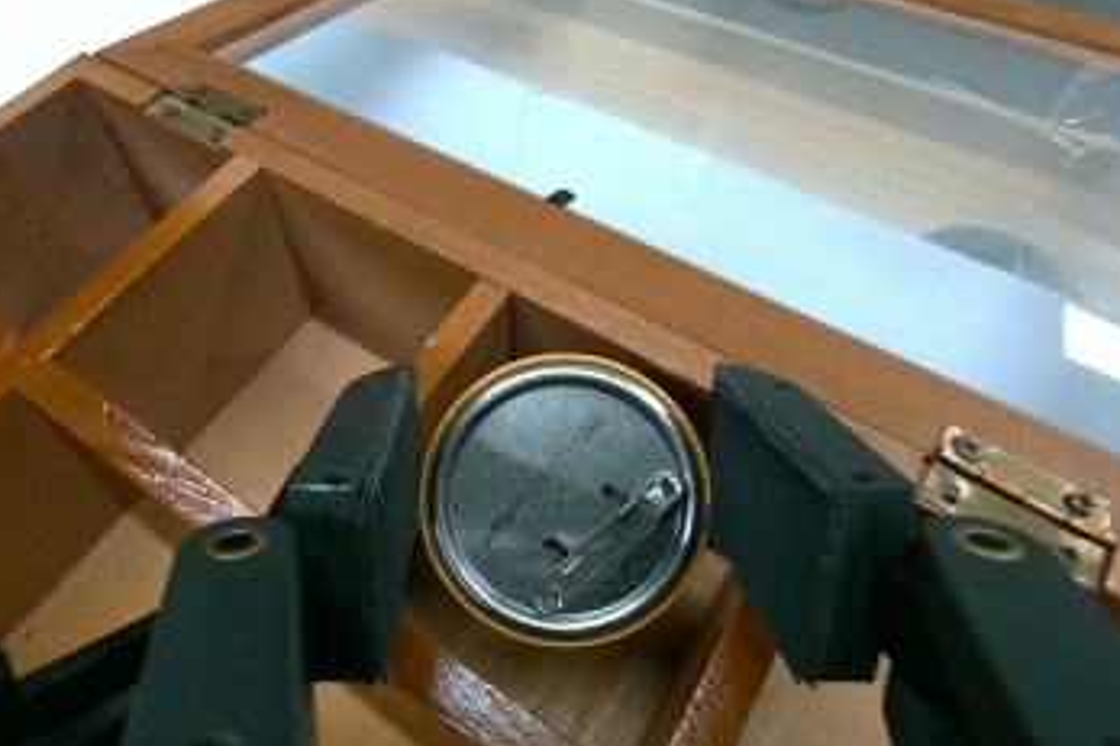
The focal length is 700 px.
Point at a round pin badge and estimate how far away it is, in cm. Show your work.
Pixel: (566, 498)
Endpoints: (551, 643), (579, 357)
Span in the image = sqrt((579 - 551)^2 + (643 - 357)^2) = 287 px
Actual span: about 3.7 cm
Depth = focal length * actual span / span in the image = 700 * 3.7 / 287 = 9.0 cm
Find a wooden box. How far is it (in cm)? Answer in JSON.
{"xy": [127, 279], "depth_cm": 13.4}
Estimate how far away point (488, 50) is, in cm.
23.6
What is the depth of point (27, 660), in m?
0.15
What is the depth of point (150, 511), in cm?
16.1
